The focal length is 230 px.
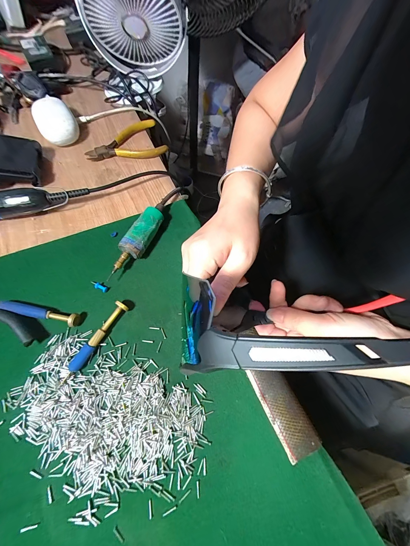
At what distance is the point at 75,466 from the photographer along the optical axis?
0.20 metres

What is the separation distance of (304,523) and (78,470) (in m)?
0.20

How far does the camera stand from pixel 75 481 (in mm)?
193

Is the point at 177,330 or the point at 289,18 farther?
the point at 289,18

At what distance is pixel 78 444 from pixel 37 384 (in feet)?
0.23

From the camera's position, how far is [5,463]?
7.73 inches

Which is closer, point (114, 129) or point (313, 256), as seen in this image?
point (313, 256)

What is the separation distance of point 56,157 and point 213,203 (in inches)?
37.52

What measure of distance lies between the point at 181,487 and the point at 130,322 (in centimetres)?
15.4

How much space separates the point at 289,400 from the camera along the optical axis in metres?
0.22

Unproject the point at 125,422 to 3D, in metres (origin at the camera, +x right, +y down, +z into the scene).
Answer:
(-0.074, 0.139, 0.211)

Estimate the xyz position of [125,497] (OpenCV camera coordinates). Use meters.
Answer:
(-0.067, 0.190, 0.191)

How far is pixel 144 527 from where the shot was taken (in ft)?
0.61

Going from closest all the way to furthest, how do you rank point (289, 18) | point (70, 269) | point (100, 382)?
1. point (100, 382)
2. point (70, 269)
3. point (289, 18)

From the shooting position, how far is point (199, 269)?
0.608 ft

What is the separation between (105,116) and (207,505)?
0.54m

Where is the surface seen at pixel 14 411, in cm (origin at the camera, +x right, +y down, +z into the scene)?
(-17.8, 13.0, 21.2)

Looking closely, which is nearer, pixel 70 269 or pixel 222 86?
pixel 70 269

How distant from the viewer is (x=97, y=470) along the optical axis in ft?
0.64

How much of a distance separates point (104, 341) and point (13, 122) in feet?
1.35

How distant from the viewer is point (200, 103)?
3.641ft

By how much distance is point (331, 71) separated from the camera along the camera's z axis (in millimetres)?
179

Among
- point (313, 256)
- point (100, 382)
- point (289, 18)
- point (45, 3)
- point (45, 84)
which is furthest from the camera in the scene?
point (289, 18)
